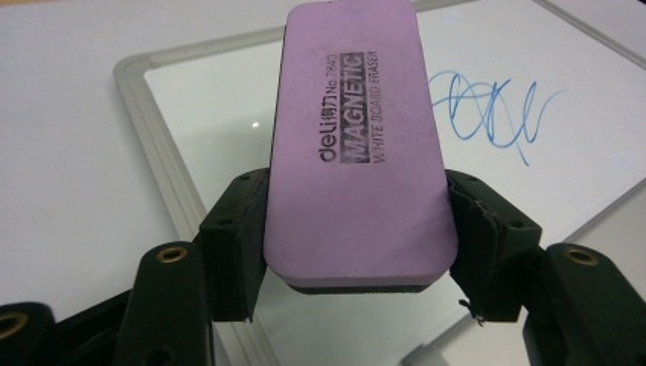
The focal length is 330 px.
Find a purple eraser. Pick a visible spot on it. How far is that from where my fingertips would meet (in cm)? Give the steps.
Where the fingertips would meet: pixel (351, 205), depth ≈ 11.4 cm
Purple eraser: pixel (360, 229), depth ≈ 8.4 cm
Ahead = object depth - fingertip depth = 8.4 - 11.4 = -3.0 cm
Right of the fingertips ≈ 0.0 cm
Down from the fingertips ≈ 0.4 cm
Total distance = √(ahead² + right² + down²) = √((-3.0)² + 0.0² + 0.4²) = 3.0 cm
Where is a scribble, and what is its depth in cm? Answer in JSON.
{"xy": [471, 99], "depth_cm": 25.8}
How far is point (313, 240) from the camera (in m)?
0.083
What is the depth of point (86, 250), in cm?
16.0
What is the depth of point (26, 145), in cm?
18.8
